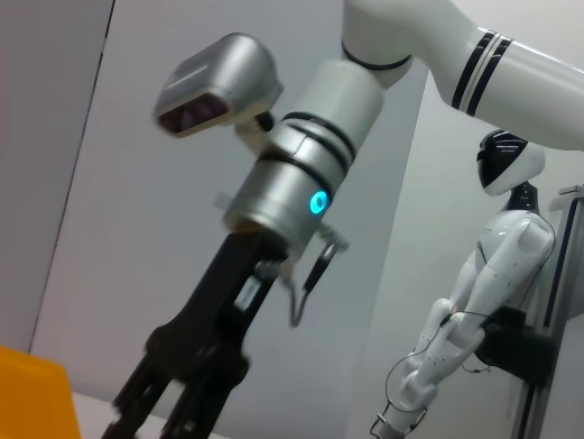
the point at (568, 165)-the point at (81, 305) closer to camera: the point at (81, 305)
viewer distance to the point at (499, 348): 202 cm
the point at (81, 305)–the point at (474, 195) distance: 208 cm
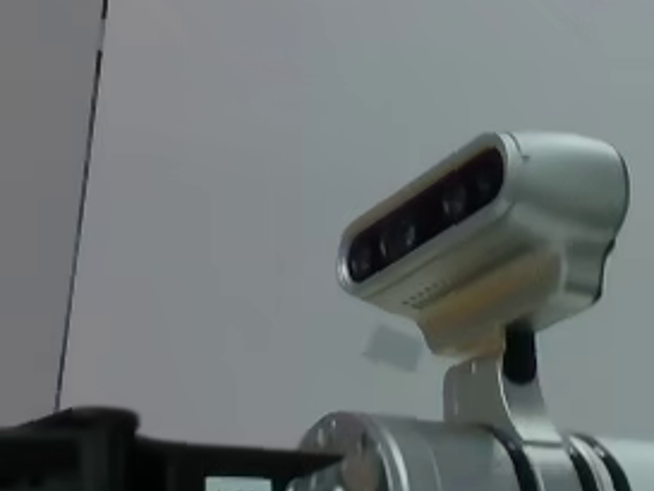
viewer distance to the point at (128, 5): 89 cm
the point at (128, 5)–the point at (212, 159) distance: 11 cm
